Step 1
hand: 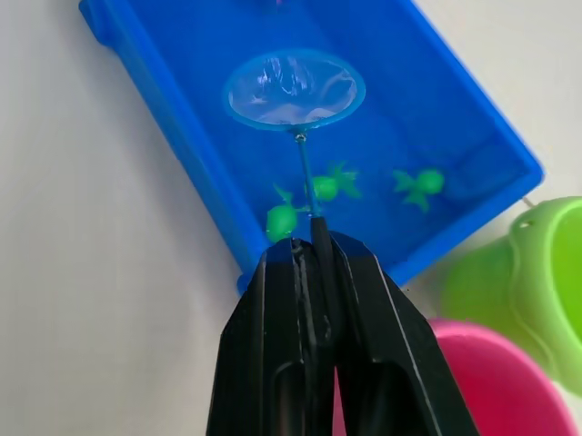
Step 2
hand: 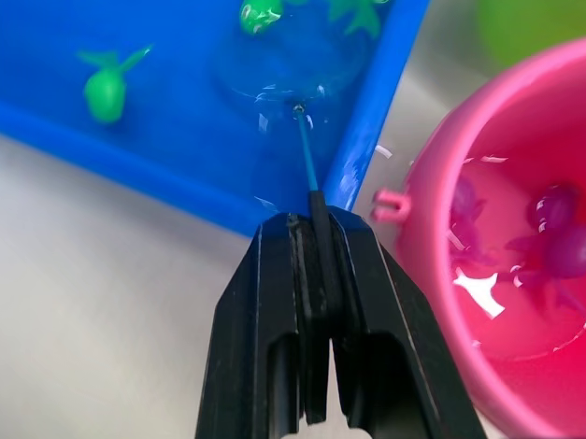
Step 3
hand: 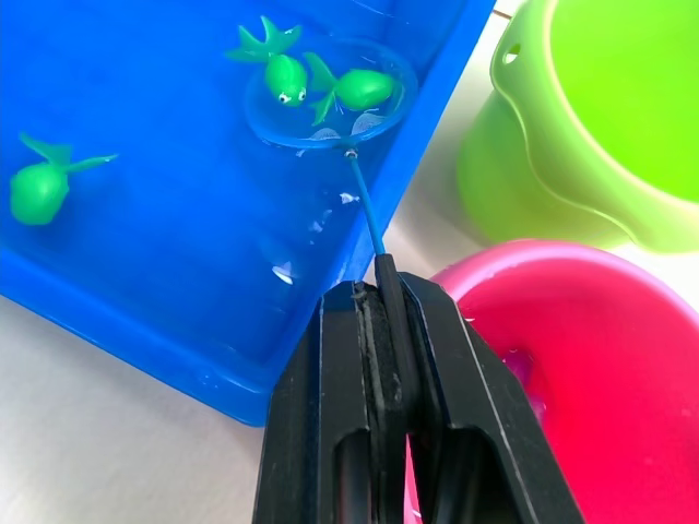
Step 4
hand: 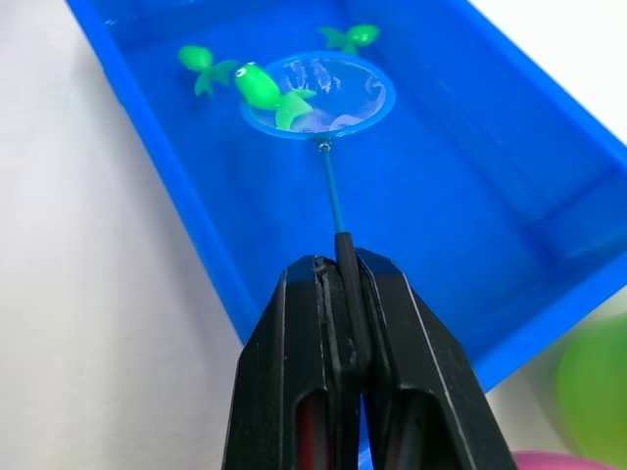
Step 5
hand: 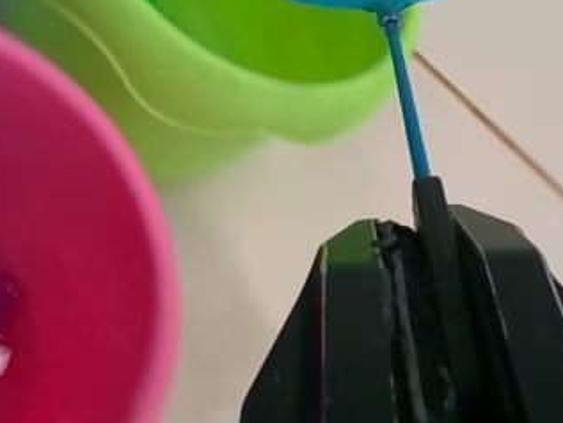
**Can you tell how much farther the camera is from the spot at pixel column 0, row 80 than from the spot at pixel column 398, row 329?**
Just about 3.1 in.

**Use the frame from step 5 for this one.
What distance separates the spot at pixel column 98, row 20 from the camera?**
Looks like 6.3 in.

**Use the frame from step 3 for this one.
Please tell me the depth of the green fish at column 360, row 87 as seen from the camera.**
7.4 in or so.

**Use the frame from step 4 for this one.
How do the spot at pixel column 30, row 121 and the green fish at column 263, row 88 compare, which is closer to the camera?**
The green fish at column 263, row 88 is nearer.

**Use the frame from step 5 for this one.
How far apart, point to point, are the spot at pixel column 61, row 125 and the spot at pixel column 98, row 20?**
About 1.1 in.

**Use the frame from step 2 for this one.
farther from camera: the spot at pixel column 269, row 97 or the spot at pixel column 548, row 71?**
The spot at pixel column 269, row 97, I'd say.

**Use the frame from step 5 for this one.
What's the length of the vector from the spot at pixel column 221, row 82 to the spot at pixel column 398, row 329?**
4.1 in

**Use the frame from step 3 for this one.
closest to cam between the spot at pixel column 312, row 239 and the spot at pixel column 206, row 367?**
I'd say the spot at pixel column 206, row 367.

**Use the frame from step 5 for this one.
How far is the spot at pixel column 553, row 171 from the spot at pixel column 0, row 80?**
Just about 11.3 in.

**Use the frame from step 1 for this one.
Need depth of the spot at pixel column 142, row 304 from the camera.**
About 7.7 in.

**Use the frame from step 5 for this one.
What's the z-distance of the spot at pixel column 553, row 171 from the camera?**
It's 13.9 in away.

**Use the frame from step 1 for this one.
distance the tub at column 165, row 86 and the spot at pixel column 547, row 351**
I get 8.8 in.

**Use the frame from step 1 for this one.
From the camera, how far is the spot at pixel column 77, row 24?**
About 9.3 in.

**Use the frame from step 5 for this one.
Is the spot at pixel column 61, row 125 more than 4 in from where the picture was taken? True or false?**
true

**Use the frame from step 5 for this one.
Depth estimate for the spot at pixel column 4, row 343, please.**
Roughly 7.4 in.

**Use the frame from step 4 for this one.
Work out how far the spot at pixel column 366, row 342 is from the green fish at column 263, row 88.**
Best guess: 6.5 in.

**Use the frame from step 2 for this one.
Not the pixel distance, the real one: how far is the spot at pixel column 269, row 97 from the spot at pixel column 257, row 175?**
They're about 1.5 in apart.

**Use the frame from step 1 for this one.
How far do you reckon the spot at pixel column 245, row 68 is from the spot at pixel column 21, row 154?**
That's roughly 5.5 in.

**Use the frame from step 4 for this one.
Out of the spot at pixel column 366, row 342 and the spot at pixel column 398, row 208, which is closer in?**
That's the spot at pixel column 366, row 342.

